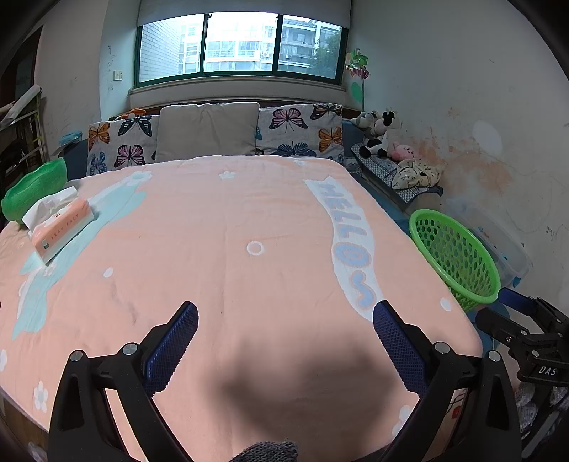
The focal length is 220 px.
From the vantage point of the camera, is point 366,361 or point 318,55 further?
point 318,55

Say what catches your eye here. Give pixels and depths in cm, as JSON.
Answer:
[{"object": "plain beige cushion", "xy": [208, 130], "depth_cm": 102.3}]

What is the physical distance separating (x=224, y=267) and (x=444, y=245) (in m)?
0.538

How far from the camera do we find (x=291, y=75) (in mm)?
1636

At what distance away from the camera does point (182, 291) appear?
0.777 feet

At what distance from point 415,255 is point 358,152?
4.011ft

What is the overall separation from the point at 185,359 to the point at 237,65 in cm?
223.6

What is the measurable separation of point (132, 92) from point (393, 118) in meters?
2.141

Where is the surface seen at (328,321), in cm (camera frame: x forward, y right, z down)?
(22.7, 4.9, 8.8)

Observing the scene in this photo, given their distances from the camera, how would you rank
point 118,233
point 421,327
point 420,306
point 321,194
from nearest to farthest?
point 421,327 → point 420,306 → point 118,233 → point 321,194

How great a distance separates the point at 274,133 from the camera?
3.665 feet

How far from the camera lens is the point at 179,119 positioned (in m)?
0.973

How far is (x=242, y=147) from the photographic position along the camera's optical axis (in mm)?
1110

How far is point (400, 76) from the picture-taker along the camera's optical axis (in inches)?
39.68

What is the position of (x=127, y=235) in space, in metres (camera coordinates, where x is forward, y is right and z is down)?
(0.302, -0.264, -0.010)

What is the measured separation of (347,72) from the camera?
5.187 feet

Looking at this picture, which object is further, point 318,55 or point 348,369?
point 318,55

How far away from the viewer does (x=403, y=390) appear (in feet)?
0.531
